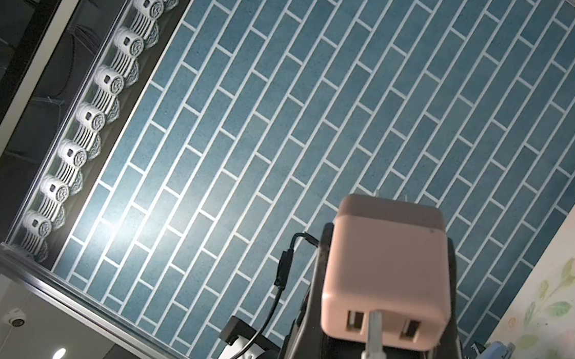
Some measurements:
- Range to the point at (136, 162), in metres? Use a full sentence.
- From the viewpoint of this photo, the point at (136, 162) is 0.796 metres away.
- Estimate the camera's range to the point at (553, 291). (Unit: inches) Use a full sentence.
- The point at (553, 291) is at a depth of 18.9 inches.
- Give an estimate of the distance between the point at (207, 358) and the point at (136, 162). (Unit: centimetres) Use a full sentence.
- A straight line from the point at (207, 358) to the point at (136, 162) would be 40.8 centimetres long.
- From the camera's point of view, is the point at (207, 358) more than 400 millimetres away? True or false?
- true
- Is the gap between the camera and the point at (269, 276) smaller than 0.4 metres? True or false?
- false
